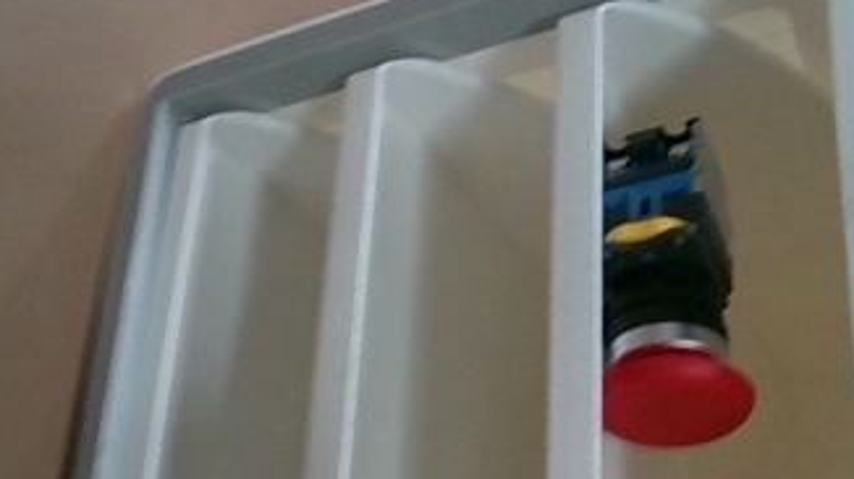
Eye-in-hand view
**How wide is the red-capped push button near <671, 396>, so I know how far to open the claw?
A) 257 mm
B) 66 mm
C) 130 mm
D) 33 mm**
D) 33 mm

